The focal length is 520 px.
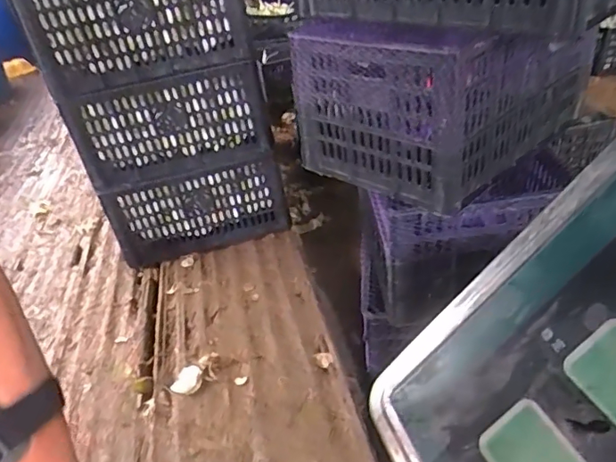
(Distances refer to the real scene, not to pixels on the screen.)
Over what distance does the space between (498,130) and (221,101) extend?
2.130ft

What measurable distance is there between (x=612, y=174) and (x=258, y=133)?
3.623 ft

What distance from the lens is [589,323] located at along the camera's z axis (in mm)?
146

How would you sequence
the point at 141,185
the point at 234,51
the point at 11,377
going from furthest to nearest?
the point at 141,185
the point at 234,51
the point at 11,377

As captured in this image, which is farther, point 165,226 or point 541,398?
point 165,226

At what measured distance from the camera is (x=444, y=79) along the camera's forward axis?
1.988 feet

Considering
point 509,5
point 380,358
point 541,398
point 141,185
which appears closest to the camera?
point 541,398

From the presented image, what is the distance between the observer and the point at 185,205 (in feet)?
4.202

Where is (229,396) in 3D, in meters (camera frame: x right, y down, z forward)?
(-0.144, 0.302, 0.947)

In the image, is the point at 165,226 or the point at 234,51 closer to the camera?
the point at 234,51

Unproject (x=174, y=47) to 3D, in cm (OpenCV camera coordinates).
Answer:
(-27.8, -38.0, 107.6)

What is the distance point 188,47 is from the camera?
1.082m

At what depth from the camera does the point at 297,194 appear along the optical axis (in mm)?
1832

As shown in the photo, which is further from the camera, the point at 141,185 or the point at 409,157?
the point at 141,185

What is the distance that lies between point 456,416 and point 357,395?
0.814 meters

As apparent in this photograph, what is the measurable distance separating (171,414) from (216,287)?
35.3cm

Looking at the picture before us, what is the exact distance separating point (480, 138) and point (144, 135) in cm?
76.4

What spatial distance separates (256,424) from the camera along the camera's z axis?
86.0 centimetres

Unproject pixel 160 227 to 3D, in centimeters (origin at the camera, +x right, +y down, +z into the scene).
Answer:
(-37.0, -0.8, 130.3)

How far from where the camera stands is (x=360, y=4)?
2.444 feet

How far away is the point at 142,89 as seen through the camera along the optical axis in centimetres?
110.6

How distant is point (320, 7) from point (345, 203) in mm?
824

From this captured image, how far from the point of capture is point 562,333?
0.151 metres
